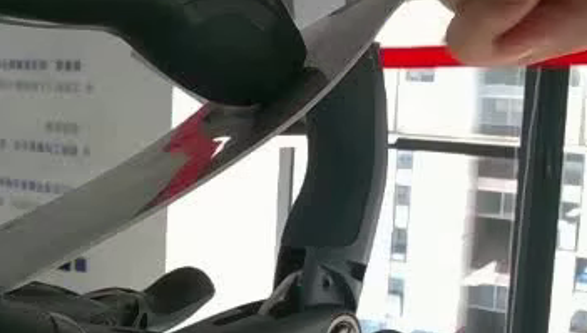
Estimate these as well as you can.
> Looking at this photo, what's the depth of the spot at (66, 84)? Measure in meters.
3.20 metres.
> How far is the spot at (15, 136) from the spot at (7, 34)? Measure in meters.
0.48 metres.
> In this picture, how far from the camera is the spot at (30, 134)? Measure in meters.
3.29 metres.
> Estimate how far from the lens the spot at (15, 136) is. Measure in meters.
3.32 metres.
